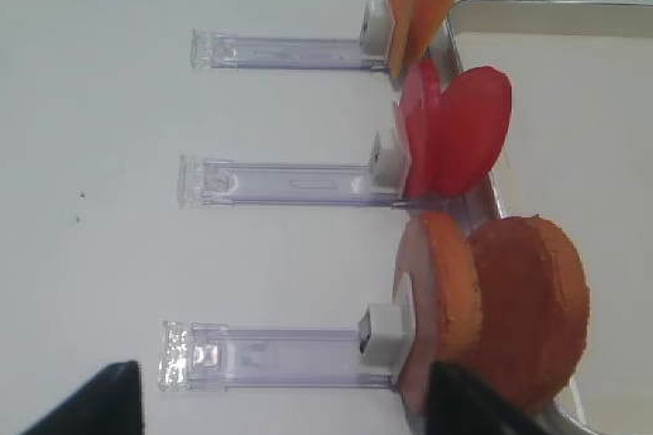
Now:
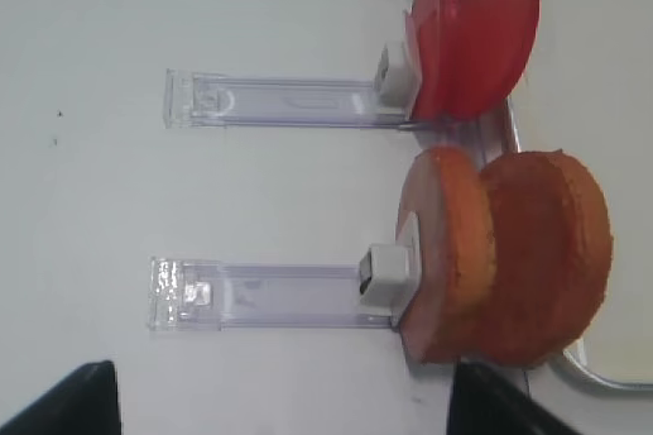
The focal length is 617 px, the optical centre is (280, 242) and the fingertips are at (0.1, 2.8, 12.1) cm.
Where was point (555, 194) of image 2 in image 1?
[534, 252]
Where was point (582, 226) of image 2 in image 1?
[559, 278]
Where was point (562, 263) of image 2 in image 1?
[544, 313]
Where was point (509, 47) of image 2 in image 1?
[487, 129]
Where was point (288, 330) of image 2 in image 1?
[292, 390]
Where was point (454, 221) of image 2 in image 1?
[442, 273]
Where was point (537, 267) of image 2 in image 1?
[522, 319]
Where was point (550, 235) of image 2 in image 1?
[531, 289]
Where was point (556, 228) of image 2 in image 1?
[536, 281]
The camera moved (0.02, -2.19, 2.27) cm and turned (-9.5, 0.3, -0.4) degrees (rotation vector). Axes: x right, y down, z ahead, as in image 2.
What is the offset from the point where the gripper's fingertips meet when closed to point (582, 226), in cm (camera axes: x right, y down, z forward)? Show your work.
In image 1: (559, 278)
Lens distortion: small
With the camera's turn undone = (559, 278) rotated by (9.5, -0.3, 0.4) degrees = (556, 177)
Disparity in y = 177 - 226 = -49 px
Pixels from centre = 177 - 242 = -65 px
Depth = (focal length × move down - pixels from centre × move ahead) / disparity = (617 × (-2.19) - (-65) × 2.27) / (-49) = (-1351.23 - (-147.55)) / (-49) = -1203.68 / (-49) = 24.6 cm
Right of the camera = (x - centre x) × depth / focal length = (582 - 280) × 24.6 / 617 = 12.0 cm
Down from the camera = (y - centre y) × depth / focal length = (226 - 242) × 24.6 / 617 = -0.6 cm
From the fingertips = (right, down, depth) - fingertips = (12.0, -0.6, 24.6) - (0.1, 2.8, 12.1) = (11.9, -3.4, 12.5) cm
Between the fingers? no
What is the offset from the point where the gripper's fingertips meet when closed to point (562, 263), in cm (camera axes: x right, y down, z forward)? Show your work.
In image 1: (544, 313)
Lens distortion: small
With the camera's turn undone = (544, 313) rotated by (9.5, -0.3, 0.4) degrees = (539, 212)
Disparity in y = 212 - 263 = -51 px
Pixels from centre = 212 - 242 = -30 px
Depth = (focal length × move down - pixels from centre × move ahead) / disparity = (617 × (-2.19) - (-30) × 2.27) / (-51) = (-1351.23 - (-68.1)) / (-51) = -1283.13 / (-51) = 25.2 cm
Right of the camera = (x - centre x) × depth / focal length = (562 - 280) × 25.2 / 617 = 11.5 cm
Down from the camera = (y - centre y) × depth / focal length = (263 - 242) × 25.2 / 617 = 0.9 cm
From the fingertips = (right, down, depth) - fingertips = (11.5, 0.9, 25.2) - (0.1, 2.8, 12.1) = (11.4, -1.9, 13.1) cm
Between the fingers? no
